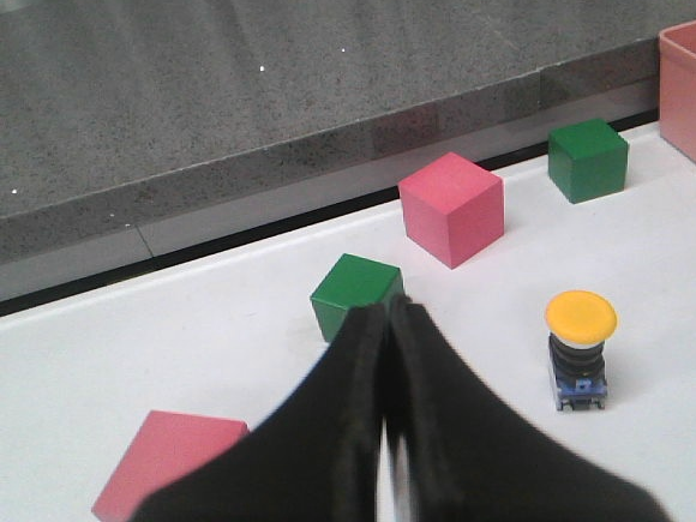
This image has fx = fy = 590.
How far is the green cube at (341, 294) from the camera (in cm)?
42.0
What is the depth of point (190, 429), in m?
0.331
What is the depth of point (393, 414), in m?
0.108
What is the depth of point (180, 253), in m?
0.531
